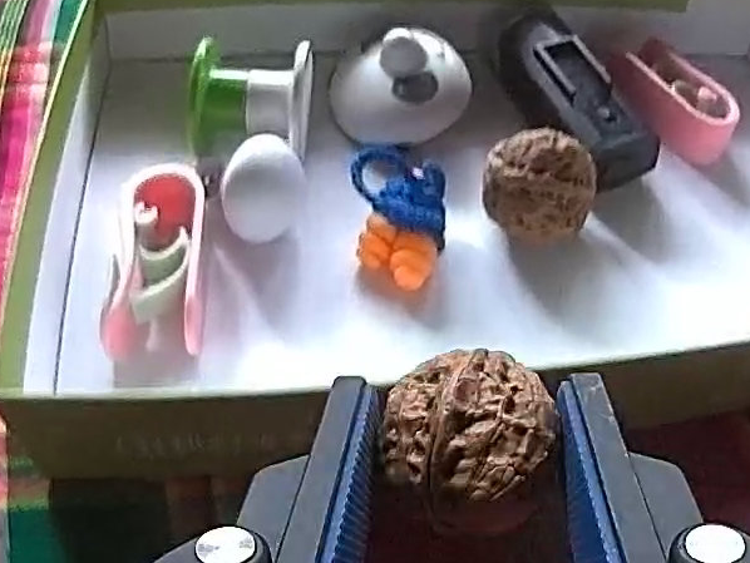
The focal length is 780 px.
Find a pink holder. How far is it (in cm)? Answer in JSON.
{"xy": [156, 275], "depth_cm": 16.9}
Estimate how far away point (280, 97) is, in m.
0.195
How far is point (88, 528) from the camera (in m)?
0.137
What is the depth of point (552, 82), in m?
0.229
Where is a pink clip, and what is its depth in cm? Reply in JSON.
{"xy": [679, 100], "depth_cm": 23.5}
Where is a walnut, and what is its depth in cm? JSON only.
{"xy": [468, 438], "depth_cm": 10.7}
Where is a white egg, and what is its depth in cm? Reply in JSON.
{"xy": [261, 186], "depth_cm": 18.0}
